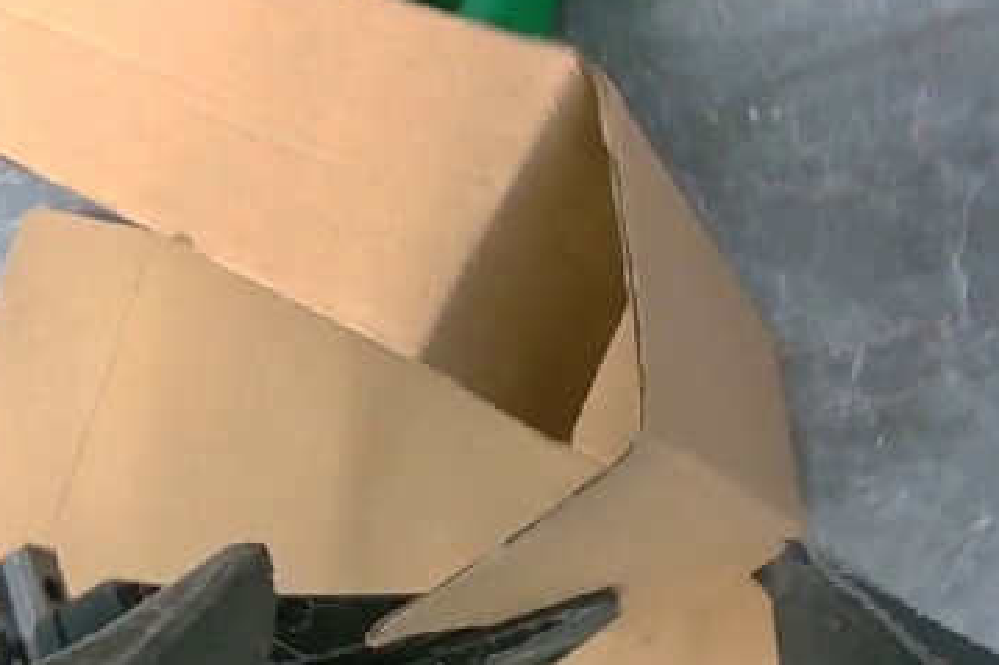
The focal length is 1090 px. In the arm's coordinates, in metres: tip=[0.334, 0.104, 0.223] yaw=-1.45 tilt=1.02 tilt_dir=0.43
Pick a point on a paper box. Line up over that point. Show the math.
Paper box: pixel (418, 335)
Going straight down, the gripper lands at: (726, 541)
Error right in the image ~ -0.030 m
Error up in the image ~ 0.038 m
Image right, in the arm's axes = (cos(yaw), sin(yaw)) = (cos(-1.45), sin(-1.45)) = (0.121, -0.993)
Image up, in the arm's axes = (-sin(yaw), cos(yaw)) = (0.993, 0.121)
Move = error right * image right + error up * image up = -0.030 * (0.121, -0.993) + 0.038 * (0.993, 0.121) = (0.034, 0.034) m
Goal = tip + move = (0.334, 0.104) + (0.034, 0.034) = (0.368, 0.138) m
Distance to move = sqrt(0.034**2 + 0.034**2) = 0.048 m
Already lined up (within 0.02 m)? 0.048 >= 0.02, so no
